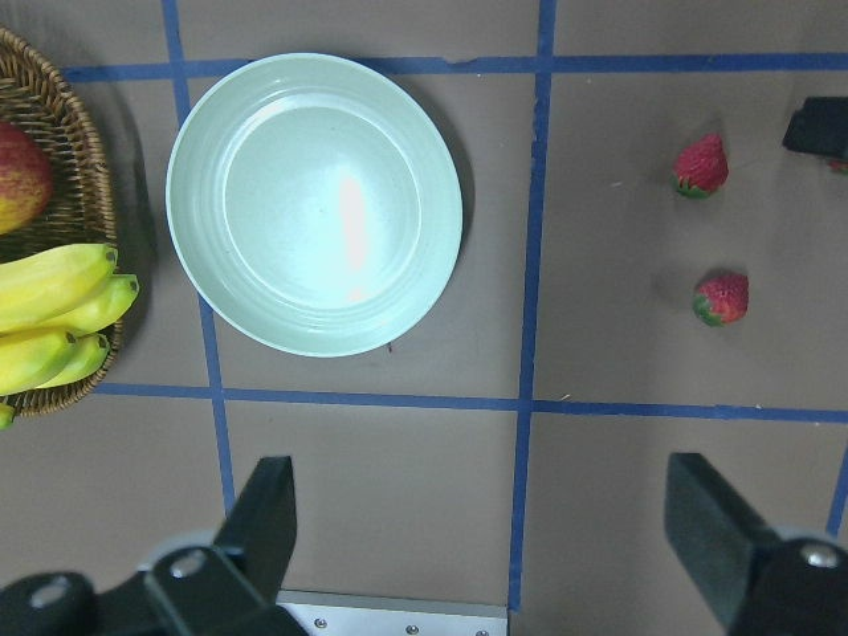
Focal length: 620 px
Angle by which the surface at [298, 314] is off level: 23 degrees
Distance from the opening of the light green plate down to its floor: 2.0 centimetres
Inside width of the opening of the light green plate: 18.3 centimetres
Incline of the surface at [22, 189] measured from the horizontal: 75 degrees
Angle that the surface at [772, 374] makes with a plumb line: 90 degrees
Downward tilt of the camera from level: 70 degrees
